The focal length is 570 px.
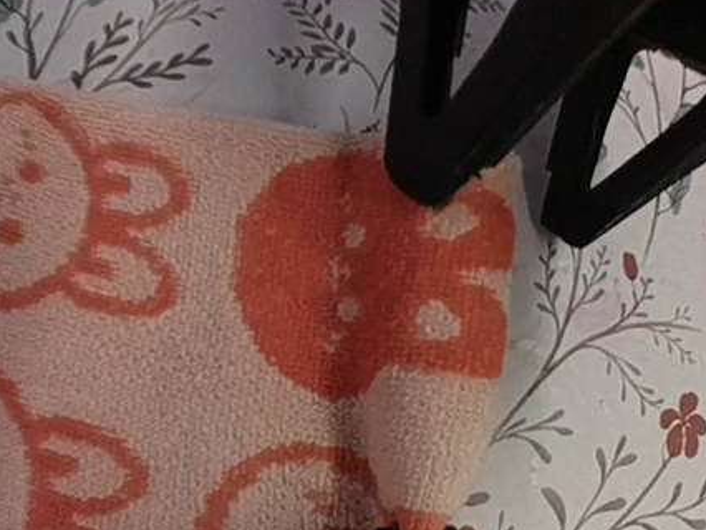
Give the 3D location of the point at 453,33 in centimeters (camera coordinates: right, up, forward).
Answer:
(1.8, 4.3, 9.7)

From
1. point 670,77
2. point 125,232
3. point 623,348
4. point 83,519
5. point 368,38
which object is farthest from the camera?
point 670,77

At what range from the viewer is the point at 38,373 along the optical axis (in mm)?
100

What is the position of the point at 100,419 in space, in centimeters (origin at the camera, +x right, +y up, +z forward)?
(-4.9, -2.9, 9.9)

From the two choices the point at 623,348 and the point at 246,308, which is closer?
the point at 246,308

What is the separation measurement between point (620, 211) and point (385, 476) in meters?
0.084

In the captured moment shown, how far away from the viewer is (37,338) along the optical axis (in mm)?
102

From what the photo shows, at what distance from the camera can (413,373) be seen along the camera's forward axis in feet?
0.308

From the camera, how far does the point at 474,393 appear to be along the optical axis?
3.67 inches

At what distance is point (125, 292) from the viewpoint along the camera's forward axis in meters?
0.109

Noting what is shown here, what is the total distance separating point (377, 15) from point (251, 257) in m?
0.093

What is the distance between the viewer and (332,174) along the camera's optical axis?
123 mm

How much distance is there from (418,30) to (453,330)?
0.177ft

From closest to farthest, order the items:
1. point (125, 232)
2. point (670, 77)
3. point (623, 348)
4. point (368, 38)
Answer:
point (125, 232) → point (623, 348) → point (368, 38) → point (670, 77)

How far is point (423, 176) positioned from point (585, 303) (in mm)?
70

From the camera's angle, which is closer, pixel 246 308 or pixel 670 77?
pixel 246 308

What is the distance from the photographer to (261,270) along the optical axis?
11.5cm

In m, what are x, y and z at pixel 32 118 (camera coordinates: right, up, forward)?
(-0.075, 0.034, 0.115)

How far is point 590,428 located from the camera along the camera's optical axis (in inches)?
5.02

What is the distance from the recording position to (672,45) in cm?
11.7

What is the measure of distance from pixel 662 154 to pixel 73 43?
6.32 inches

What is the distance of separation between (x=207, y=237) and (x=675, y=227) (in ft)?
0.443

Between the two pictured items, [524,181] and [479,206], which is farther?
[524,181]
